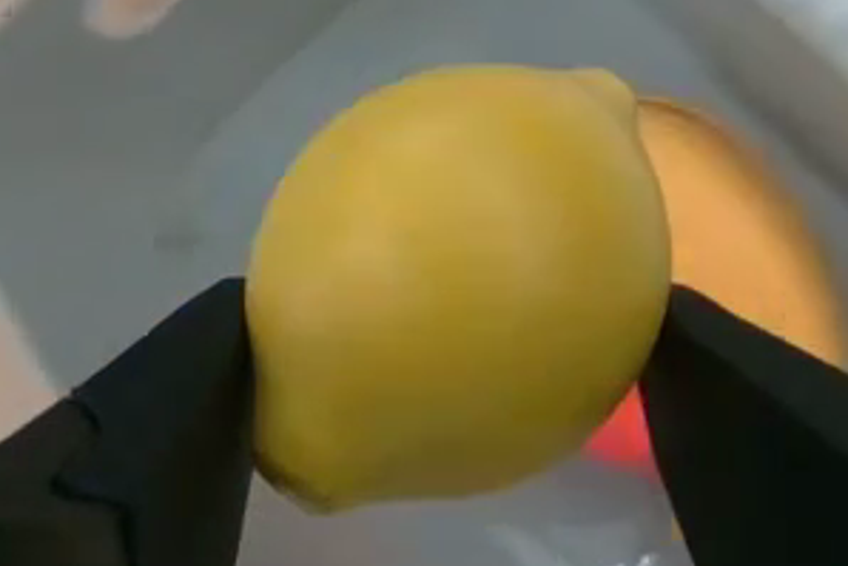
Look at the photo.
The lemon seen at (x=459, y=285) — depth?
7.3 centimetres.
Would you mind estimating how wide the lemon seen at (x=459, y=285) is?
3.7 centimetres.
